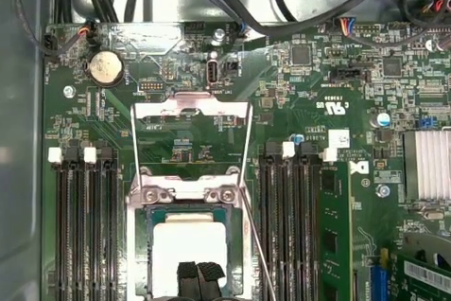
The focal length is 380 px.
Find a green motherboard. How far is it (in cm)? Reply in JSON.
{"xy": [329, 103], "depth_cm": 23.5}
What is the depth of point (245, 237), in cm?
22.8
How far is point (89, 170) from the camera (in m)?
0.228
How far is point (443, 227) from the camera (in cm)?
23.0
